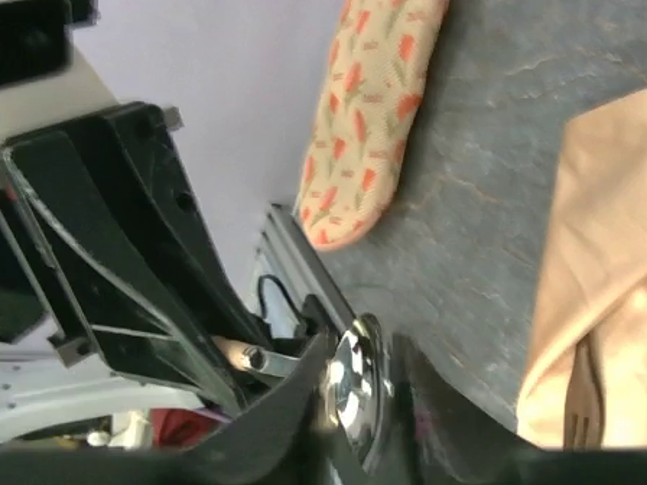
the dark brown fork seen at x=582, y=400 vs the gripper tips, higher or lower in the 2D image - Lower
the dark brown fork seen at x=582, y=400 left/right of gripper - Right
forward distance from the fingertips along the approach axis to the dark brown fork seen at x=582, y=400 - 64 millimeters
